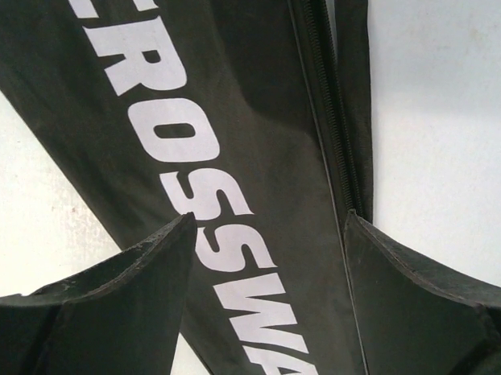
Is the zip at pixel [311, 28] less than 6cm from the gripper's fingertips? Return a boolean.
False
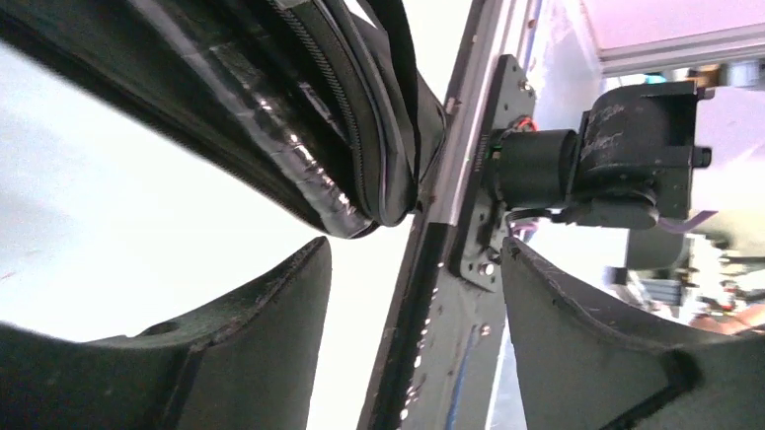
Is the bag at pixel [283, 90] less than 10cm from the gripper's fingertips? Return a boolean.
True
